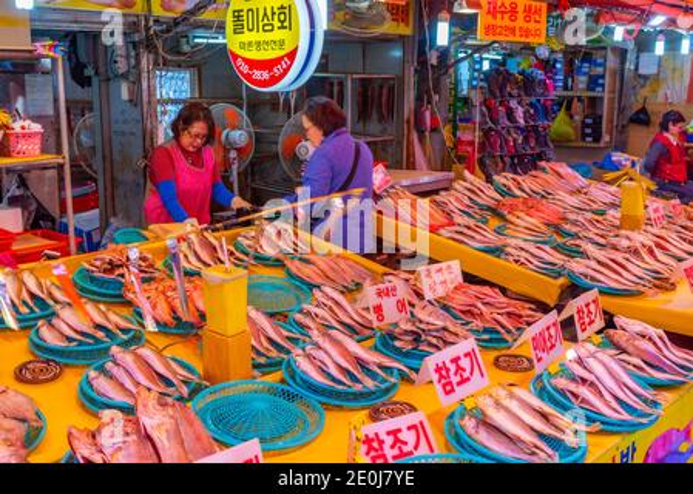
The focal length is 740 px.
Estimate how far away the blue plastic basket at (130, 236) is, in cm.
458.8
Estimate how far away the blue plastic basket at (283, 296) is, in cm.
377.9
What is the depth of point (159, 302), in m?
3.375
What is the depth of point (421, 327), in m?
3.248
